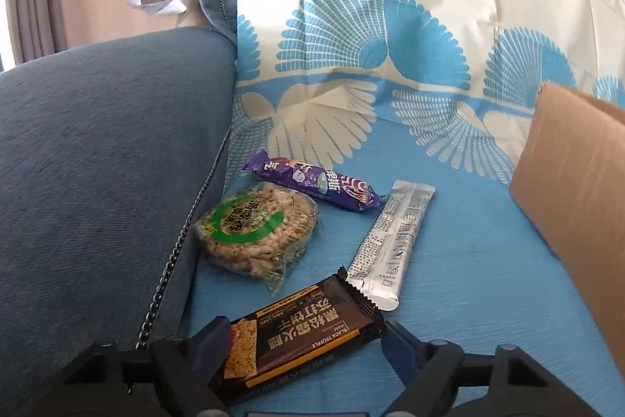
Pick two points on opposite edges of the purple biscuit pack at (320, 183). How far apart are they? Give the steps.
Actual span ≈ 12.1 cm
Opposite edges: (247, 161), (381, 203)
Apparent span = √((381 - 247)² + (203 - 161)²) = 140 px
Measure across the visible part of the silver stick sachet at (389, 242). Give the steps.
Actual span ≈ 3.4 cm
Opposite edges: (367, 235), (412, 250)
Apparent span = √((412 - 367)² + (250 - 235)²) = 47 px
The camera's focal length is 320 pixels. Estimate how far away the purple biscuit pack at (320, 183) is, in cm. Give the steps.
Depth = focal length · actual span / apparent span = 320 · 12.1 / 140 = 27.7 cm
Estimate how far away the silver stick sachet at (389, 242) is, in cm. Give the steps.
Depth = focal length · actual span / apparent span = 320 · 3.4 / 47 = 23.1 cm
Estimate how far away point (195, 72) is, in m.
0.23
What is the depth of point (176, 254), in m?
0.18
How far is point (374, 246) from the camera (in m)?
0.21
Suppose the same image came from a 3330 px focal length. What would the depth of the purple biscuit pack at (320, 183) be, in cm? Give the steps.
Depth = focal length · actual span / apparent span = 3330 · 12.1 / 140 = 287.8 cm
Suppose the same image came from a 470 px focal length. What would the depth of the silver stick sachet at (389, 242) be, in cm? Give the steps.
Depth = focal length · actual span / apparent span = 470 · 3.4 / 47 = 34.0 cm
